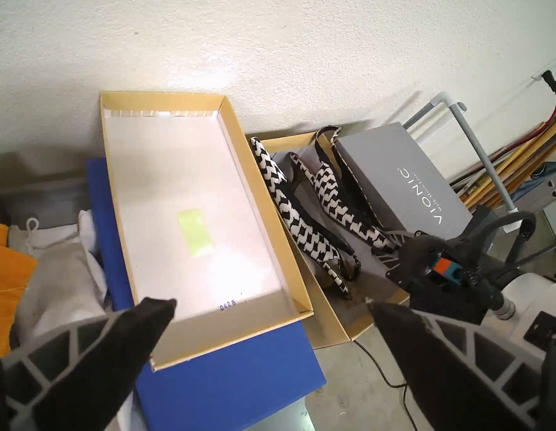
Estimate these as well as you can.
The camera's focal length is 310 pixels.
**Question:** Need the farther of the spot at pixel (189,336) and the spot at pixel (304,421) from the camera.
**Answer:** the spot at pixel (304,421)

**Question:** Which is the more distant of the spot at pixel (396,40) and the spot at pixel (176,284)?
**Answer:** the spot at pixel (396,40)

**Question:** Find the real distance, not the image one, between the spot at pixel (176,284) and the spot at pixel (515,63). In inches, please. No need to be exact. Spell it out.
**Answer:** thirty-two inches

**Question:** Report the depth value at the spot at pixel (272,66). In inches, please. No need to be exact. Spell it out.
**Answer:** fifteen inches

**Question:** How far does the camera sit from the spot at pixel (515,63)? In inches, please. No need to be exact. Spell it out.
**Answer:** twenty-four inches

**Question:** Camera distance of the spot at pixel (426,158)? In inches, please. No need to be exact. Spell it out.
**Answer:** twenty-one inches

